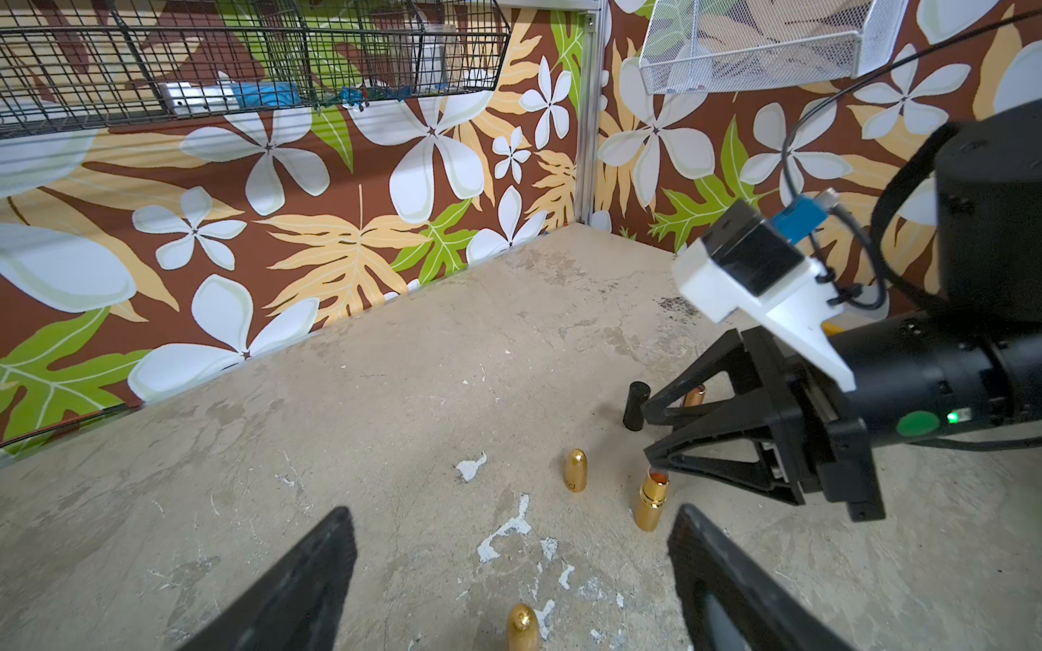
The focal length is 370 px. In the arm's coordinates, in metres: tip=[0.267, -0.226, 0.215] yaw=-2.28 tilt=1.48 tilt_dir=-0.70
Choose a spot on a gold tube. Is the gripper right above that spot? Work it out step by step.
Gold tube: pixel (577, 457)
Going straight down, the gripper lands: below the picture
Error right in the picture ≈ 0.046 m
Error up in the picture ≈ 0.153 m
Picture right, in the arm's axes = (cos(yaw), sin(yaw)) = (cos(-2.28), sin(-2.28)) = (-0.651, -0.759)
Picture up, in the arm's axes = (-sin(yaw), cos(yaw)) = (0.759, -0.651)
Move = error right * picture right + error up * picture up = 0.046 * (-0.651, -0.759) + 0.153 * (0.759, -0.651) = (0.086, -0.135) m
New position = tip + move = (0.267, -0.226) + (0.086, -0.135) = (0.353, -0.361) m
Length of the move = sqrt(0.086^2 + (-0.135)^2) = 0.160 m
Lined up (within 0.02 m)? 0.160 >= 0.02, so no
